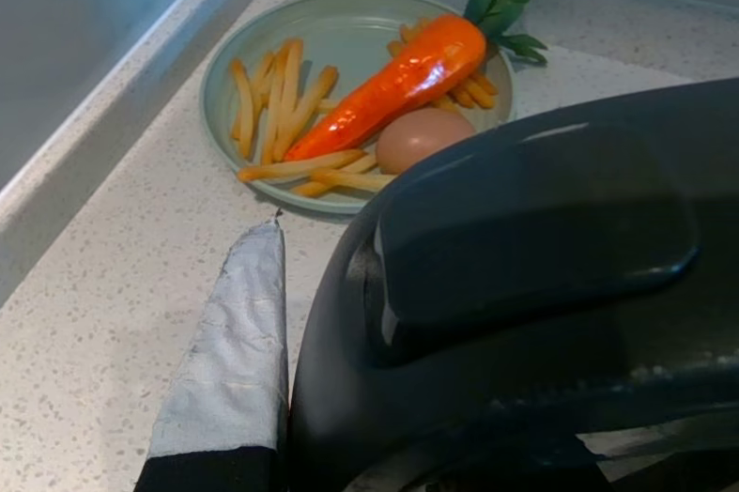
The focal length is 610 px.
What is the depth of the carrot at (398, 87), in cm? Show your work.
Actual size ~ 13.3 cm
Edges: (308, 158), (476, 27)
Apparent size = sqrt((476 - 308)**2 + (158 - 27)**2) = 213 px
Distance = focal length * actual size / apparent size = 610 * 13.3 / 213 = 38.1 cm
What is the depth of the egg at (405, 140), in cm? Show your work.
Actual size ~ 5.3 cm
Edges: (376, 156), (458, 114)
Apparent size = sqrt((458 - 376)**2 + (156 - 114)**2) = 92 px
Distance = focal length * actual size / apparent size = 610 * 5.3 / 92 = 35.1 cm
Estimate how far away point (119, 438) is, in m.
0.311
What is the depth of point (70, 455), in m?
0.308
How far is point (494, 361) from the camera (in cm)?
7.1
